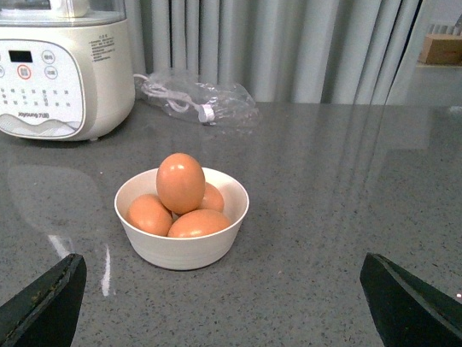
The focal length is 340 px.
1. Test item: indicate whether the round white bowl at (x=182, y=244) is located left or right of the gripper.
Left, no doubt.
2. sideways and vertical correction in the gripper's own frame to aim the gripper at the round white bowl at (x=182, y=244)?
It's 1.4 centimeters to the left and 10.2 centimeters down.
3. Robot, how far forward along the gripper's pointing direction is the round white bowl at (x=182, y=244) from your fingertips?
Estimated 13.1 centimeters.
